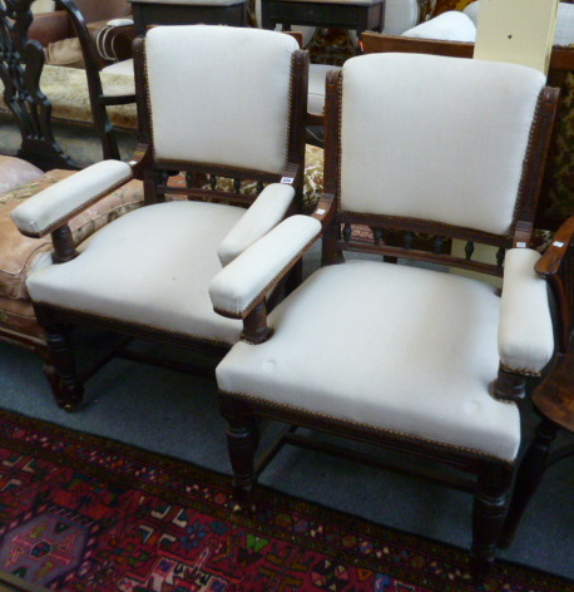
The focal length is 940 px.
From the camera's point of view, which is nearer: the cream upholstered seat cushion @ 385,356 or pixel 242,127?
The cream upholstered seat cushion @ 385,356 is the nearer one.
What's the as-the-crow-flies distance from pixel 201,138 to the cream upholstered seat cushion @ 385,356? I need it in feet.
It comes to 2.7 feet.
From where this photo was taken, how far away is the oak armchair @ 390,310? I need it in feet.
About 6.5 feet.
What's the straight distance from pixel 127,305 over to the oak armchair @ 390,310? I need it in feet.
Approximately 1.9 feet.
